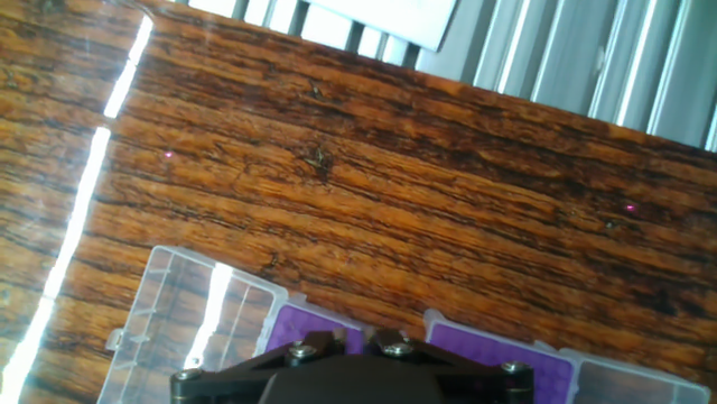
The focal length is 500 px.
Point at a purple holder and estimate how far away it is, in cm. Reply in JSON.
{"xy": [303, 318], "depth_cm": 28.7}
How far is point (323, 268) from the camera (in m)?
0.334
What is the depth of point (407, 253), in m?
0.333
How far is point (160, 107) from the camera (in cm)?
34.3
